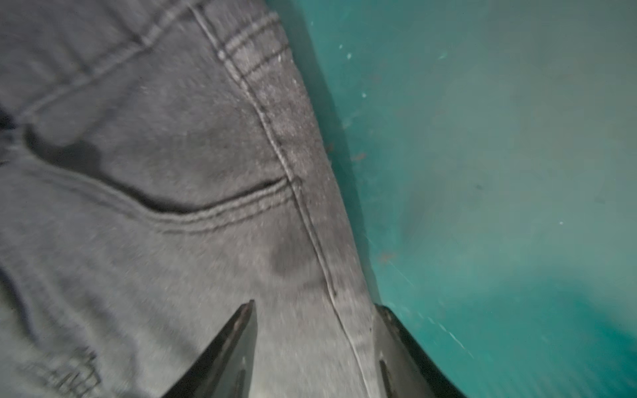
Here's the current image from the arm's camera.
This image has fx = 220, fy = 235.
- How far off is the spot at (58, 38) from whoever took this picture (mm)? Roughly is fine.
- ~79 mm
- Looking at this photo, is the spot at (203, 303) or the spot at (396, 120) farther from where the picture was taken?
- the spot at (203, 303)
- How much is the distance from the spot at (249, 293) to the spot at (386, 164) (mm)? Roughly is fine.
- ~97 mm
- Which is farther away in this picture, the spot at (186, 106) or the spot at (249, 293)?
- the spot at (249, 293)
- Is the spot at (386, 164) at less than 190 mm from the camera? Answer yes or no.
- yes
